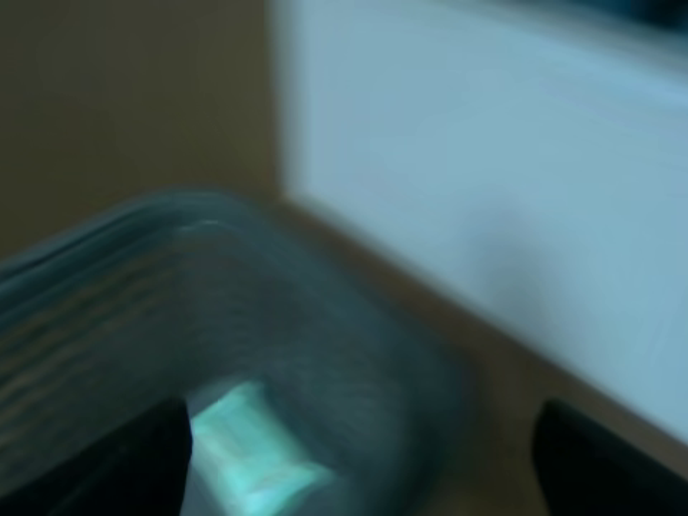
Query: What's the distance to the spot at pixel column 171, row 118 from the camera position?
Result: 56.4 cm
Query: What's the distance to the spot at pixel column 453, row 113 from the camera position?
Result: 48.7 cm
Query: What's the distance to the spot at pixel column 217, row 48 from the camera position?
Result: 56.4 cm
